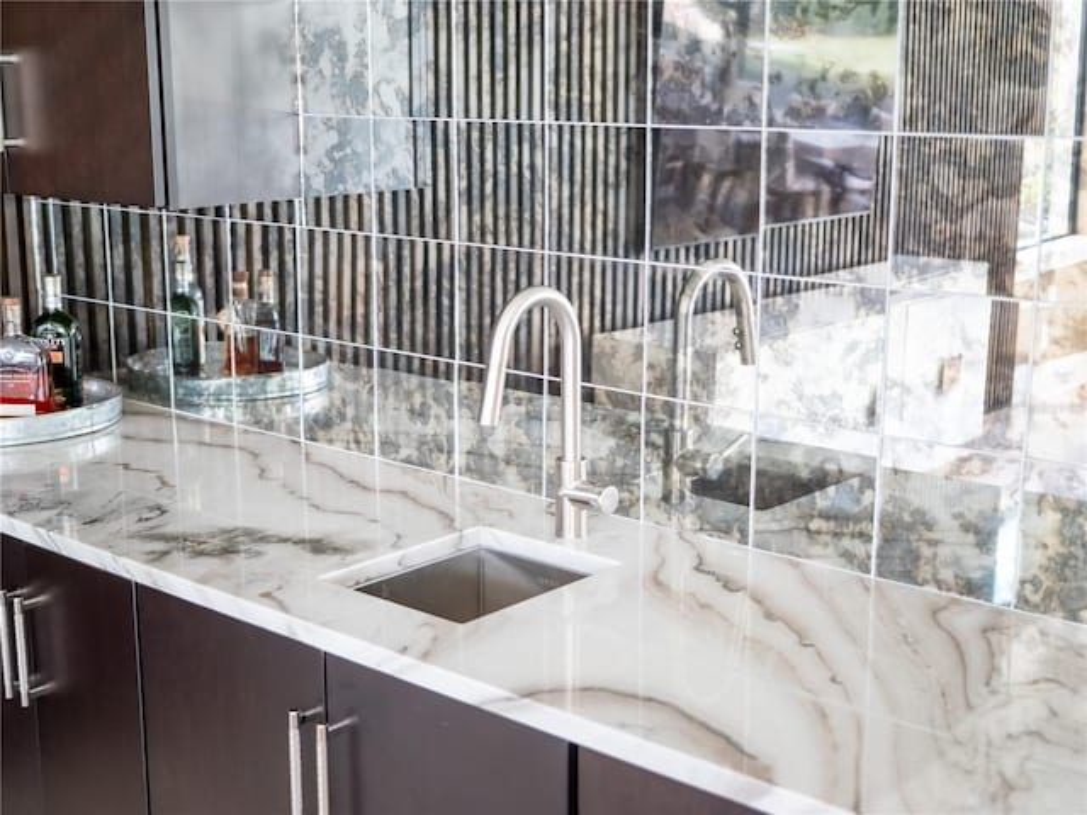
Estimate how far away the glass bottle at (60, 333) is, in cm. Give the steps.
Edges: (42, 276), (82, 403)
True size ≈ 24.2 cm
Apparent size = √((82 - 42)² + (403 - 276)²) = 133 px
Focal length ≈ 1490 px
Distance from the camera = focal length × true size / apparent size = 1490 × 24.2 / 133 = 271.1 cm
